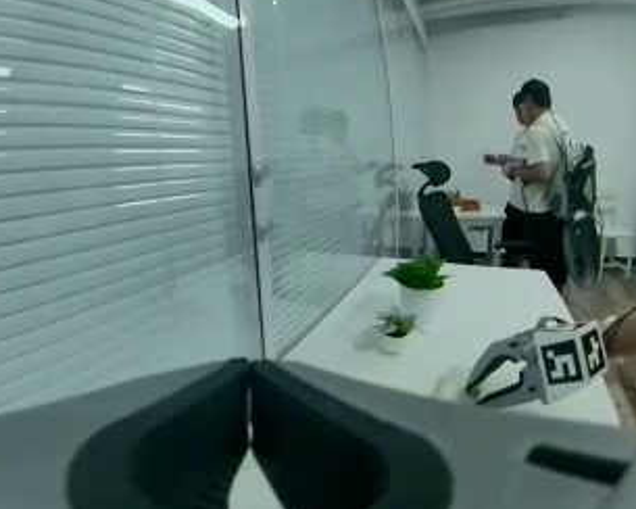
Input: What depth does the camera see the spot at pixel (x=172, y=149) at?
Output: Close to 36.3 cm.
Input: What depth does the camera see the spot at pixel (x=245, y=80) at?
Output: Close to 45.3 cm.
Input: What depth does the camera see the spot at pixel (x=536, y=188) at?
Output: Close to 182.7 cm.
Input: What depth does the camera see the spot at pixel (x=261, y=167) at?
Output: Close to 50.9 cm.
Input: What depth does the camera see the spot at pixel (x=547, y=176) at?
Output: Close to 170.3 cm.
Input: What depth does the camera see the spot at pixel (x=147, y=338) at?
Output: Close to 36.3 cm.
